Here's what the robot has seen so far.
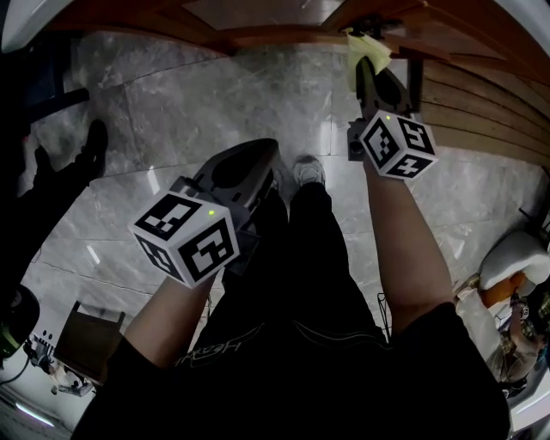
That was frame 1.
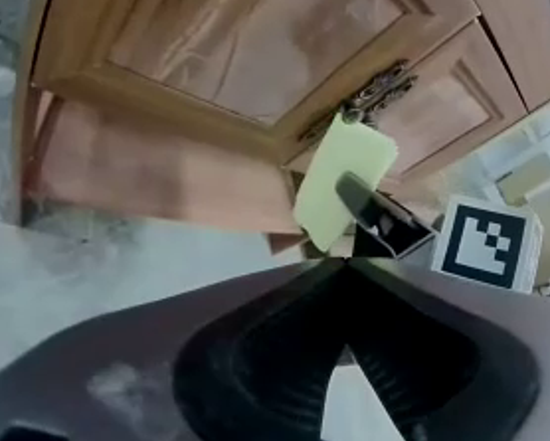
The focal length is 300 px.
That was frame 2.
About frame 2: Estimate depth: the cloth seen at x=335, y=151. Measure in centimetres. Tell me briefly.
Close to 30.3 centimetres.
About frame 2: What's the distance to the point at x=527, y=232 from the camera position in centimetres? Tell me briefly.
About 16.7 centimetres from the camera.
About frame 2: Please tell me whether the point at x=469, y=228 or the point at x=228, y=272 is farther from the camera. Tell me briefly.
Probably the point at x=228, y=272.
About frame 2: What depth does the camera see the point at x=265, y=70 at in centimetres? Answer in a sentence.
It's about 23.2 centimetres away.
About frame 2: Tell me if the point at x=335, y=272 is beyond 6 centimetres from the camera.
Yes.
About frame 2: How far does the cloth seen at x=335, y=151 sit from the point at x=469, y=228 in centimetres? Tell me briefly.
Around 15.9 centimetres.
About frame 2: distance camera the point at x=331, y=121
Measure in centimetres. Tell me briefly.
Around 29.1 centimetres.
